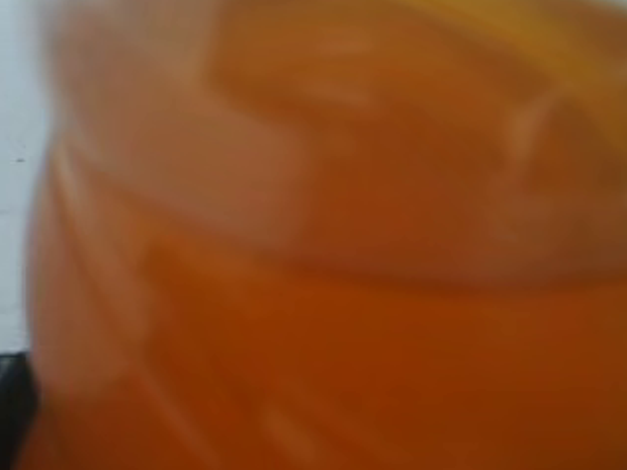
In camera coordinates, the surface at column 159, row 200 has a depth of 176 mm.
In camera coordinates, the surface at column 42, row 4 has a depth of 241 mm.
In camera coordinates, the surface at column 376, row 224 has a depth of 188 mm.
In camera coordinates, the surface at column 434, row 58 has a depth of 249 mm.
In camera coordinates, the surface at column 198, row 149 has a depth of 197 mm.
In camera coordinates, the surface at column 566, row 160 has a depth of 223 mm.
